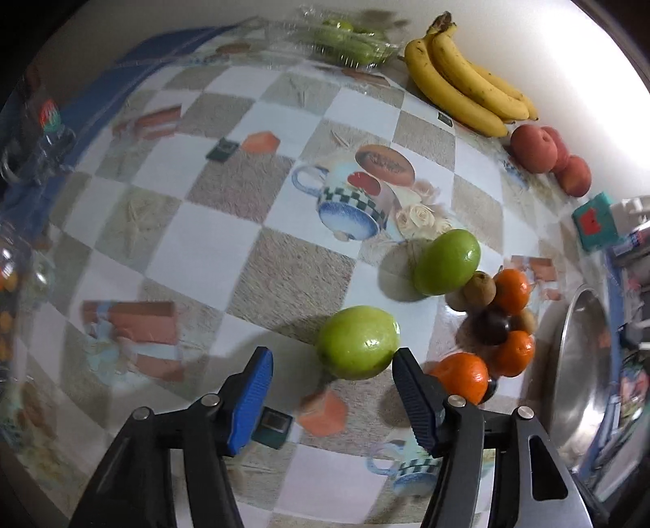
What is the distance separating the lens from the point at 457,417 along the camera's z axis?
6.4 centimetres

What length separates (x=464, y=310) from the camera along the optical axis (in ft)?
0.555

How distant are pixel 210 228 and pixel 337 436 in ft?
0.512

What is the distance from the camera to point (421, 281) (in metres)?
0.152

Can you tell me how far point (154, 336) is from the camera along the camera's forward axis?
0.127m

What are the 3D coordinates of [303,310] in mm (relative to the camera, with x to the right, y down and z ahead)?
(-15, 15, 149)

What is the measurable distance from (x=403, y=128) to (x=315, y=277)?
6.90 inches

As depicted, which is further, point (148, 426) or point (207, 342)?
point (207, 342)

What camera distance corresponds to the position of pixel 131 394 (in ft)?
0.375

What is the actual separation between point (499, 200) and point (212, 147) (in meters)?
0.275

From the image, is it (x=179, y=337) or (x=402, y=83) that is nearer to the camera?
(x=179, y=337)

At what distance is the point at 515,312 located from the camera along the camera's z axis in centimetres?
15.3

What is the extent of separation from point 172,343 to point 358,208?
0.507 ft

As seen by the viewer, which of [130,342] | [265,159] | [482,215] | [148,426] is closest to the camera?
[148,426]

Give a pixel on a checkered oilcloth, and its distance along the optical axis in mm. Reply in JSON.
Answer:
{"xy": [260, 280], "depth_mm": 149}

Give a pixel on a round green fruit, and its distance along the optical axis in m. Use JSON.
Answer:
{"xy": [358, 343], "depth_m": 0.114}

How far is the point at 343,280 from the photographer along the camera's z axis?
0.158m

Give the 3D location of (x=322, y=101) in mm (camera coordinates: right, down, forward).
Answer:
(-6, -178, 192)

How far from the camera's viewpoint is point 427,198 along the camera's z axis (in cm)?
18.6
